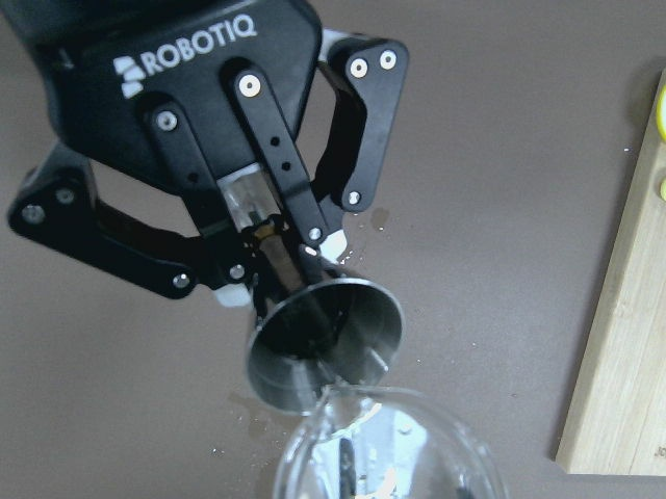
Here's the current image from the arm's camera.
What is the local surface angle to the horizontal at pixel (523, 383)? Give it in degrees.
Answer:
approximately 0 deg
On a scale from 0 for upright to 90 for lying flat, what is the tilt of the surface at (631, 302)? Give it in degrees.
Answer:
approximately 90 deg
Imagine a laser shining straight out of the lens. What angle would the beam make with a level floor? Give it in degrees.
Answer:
approximately 73 deg
